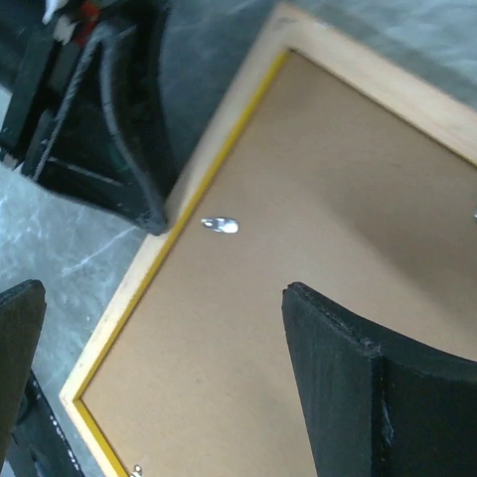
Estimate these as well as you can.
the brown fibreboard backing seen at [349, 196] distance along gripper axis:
7.0 cm
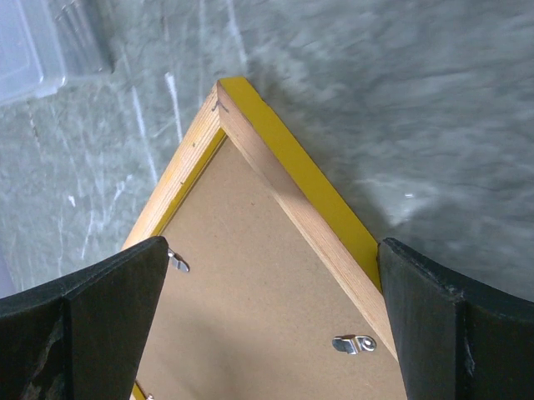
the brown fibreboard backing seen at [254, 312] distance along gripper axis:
0.7 cm
